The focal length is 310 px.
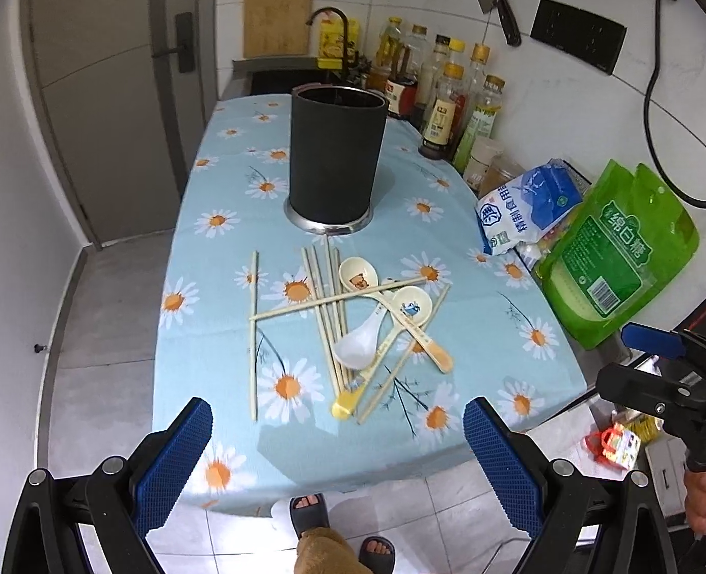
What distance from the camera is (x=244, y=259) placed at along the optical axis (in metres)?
0.344

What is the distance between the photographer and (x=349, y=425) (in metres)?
0.244

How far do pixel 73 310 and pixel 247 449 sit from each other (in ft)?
5.505

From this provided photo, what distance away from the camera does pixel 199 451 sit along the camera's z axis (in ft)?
0.286

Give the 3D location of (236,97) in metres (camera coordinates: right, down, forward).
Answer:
(-0.320, -0.543, 0.730)

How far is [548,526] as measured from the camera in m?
0.043

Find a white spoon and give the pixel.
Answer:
(359,341)

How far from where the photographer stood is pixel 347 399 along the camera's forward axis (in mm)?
250

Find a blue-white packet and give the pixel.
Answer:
(525,210)

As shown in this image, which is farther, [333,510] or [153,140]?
[153,140]

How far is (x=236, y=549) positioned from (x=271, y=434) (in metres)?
0.953

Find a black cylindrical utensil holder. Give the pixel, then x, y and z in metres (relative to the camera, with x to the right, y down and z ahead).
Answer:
[336, 159], at (-0.016, -0.135, 0.316)

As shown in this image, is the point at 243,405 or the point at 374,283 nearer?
the point at 243,405

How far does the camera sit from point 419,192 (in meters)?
0.481

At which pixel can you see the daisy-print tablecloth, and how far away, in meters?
(217, 340), 0.275 meters

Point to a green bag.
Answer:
[617,256]

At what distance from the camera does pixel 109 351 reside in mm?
1091

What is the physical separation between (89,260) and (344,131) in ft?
6.218

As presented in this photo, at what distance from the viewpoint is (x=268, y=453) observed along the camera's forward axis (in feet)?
0.718

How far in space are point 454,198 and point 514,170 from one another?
11.3 centimetres

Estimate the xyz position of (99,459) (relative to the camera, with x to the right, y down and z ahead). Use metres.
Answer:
(-1.005, 0.658, 0.797)

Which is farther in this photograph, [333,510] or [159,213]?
[159,213]
